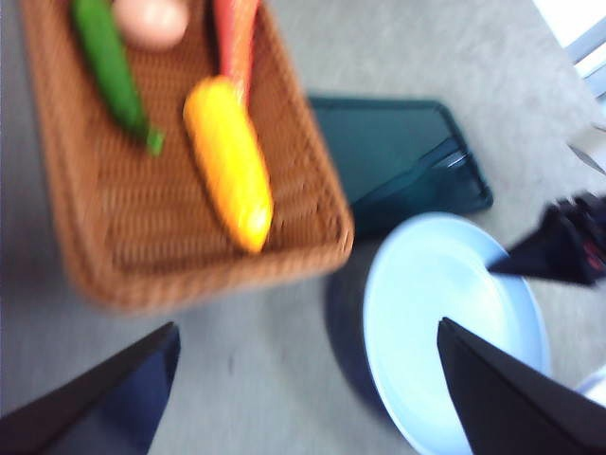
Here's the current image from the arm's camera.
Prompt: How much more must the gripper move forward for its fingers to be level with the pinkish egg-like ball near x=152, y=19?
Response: 11.1 inches

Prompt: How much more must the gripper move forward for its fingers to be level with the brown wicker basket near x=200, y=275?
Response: 5.3 inches

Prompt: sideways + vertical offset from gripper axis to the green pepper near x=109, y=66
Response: left: 6.0 inches, then up: 2.8 inches

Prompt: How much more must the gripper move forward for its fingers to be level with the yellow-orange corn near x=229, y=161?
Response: 8.6 inches

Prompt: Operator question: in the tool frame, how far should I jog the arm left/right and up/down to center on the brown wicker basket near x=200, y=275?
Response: left: 2.7 inches, then down: 2.0 inches

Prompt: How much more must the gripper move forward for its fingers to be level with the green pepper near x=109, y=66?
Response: 9.5 inches

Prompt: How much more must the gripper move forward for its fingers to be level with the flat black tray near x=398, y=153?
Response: 15.5 inches

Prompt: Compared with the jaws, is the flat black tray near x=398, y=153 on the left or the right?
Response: right

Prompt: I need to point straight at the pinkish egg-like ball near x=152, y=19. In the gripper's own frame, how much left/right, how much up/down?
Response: left: 5.0 inches, then up: 4.2 inches

